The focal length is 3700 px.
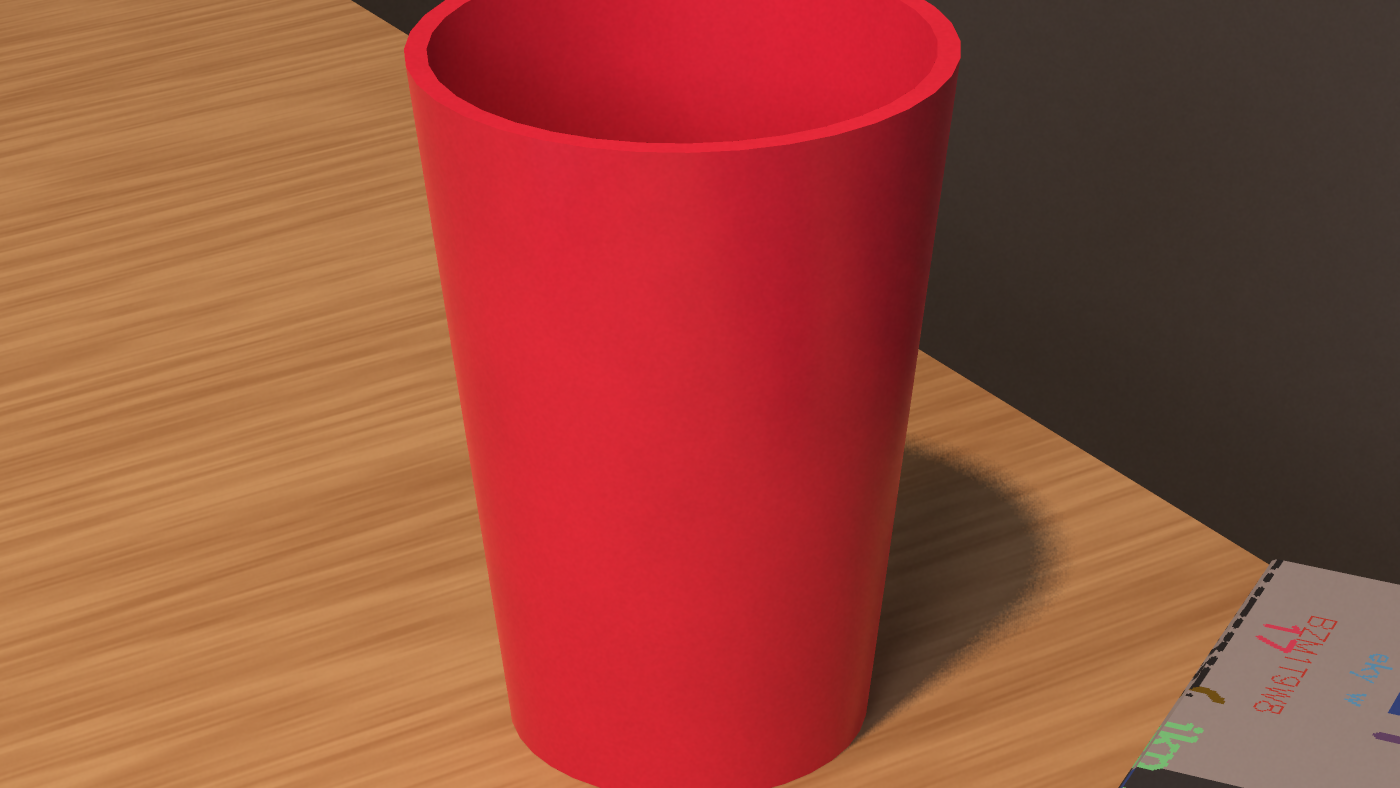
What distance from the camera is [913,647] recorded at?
54.9 cm

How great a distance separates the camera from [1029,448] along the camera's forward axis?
0.606m

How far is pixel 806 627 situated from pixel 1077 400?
439 millimetres

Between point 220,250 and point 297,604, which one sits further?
point 220,250

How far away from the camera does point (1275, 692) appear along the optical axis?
0.397 m

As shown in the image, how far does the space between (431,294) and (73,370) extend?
6.7 centimetres

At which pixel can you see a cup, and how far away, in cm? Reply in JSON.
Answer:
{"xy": [685, 356], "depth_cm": 47.3}

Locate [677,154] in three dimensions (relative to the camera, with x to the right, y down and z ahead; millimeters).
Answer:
(-3, -30, 457)

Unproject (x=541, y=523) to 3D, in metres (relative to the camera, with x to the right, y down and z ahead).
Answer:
(-0.021, 0.017, 0.496)

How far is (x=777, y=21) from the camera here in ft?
1.709

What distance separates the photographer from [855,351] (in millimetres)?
483

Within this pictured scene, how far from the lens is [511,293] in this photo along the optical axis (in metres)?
0.478

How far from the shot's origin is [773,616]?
1.636 ft

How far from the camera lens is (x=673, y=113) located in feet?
1.733

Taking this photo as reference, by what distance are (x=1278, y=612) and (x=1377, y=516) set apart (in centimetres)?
44.2

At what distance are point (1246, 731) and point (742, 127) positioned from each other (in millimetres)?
165

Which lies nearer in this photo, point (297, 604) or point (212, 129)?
point (297, 604)

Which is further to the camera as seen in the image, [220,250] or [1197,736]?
[220,250]
